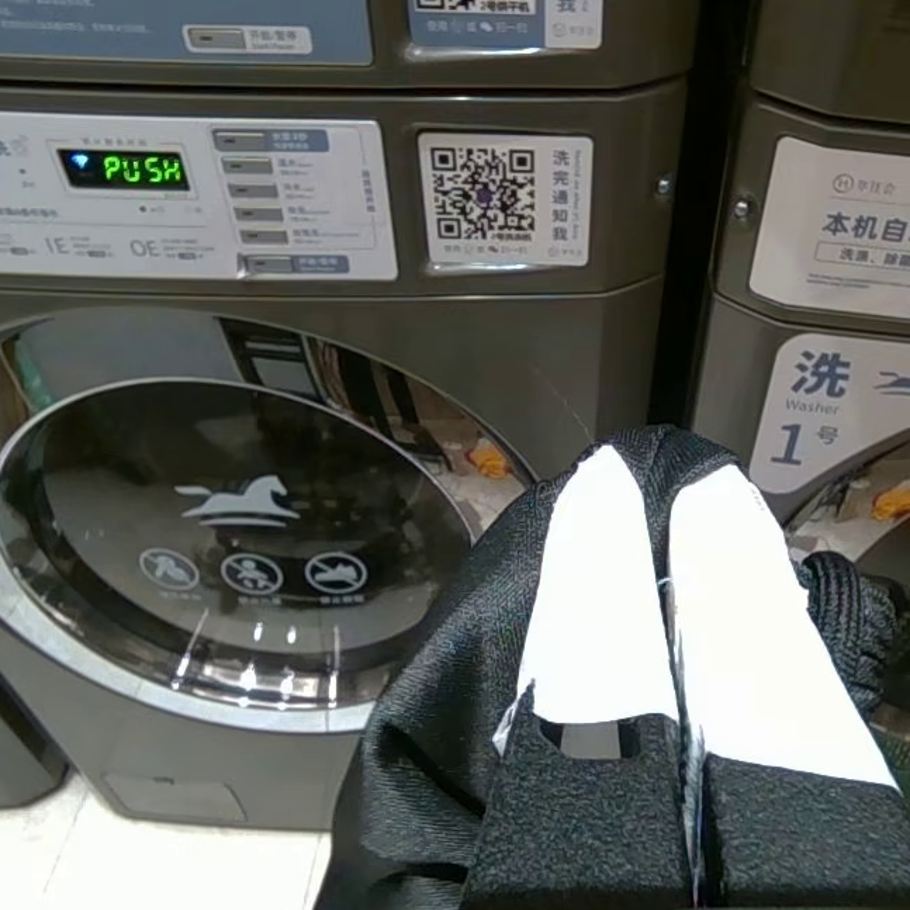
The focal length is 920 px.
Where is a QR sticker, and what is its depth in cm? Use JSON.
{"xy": [507, 180], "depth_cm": 54.1}
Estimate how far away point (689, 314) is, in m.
0.669
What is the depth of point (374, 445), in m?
0.713
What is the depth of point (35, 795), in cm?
119.3
